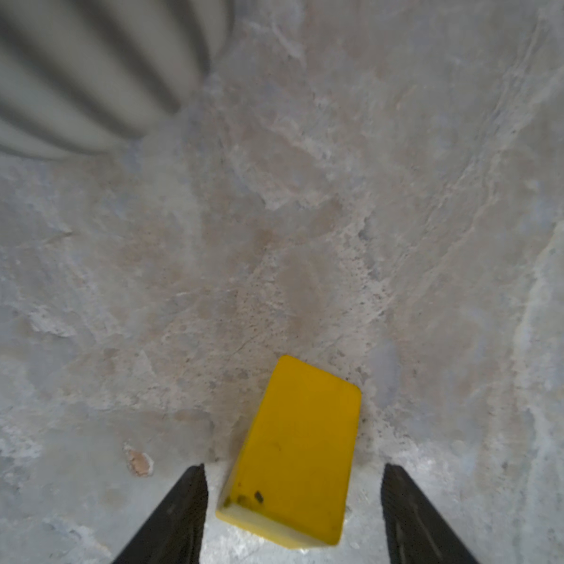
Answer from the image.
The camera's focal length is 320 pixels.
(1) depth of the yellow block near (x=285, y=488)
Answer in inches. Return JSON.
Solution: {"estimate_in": 3.3}
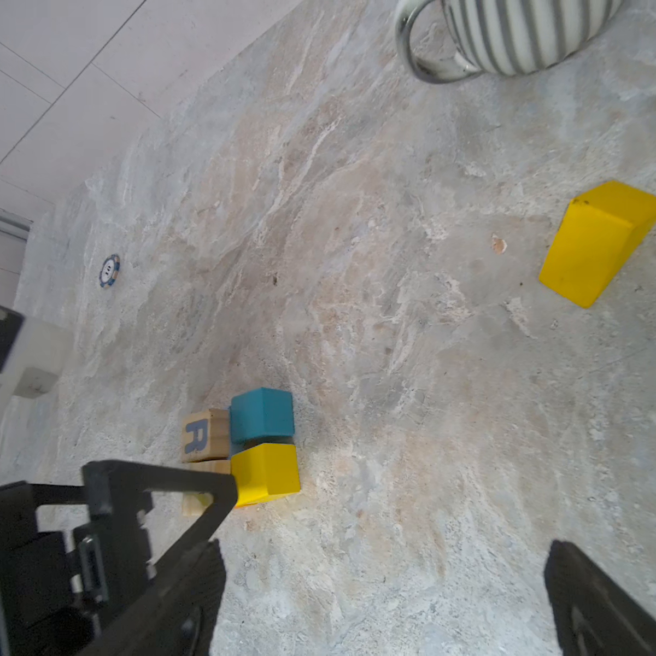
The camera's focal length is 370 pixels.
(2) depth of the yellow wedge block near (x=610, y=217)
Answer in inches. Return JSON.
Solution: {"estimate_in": 6.2}
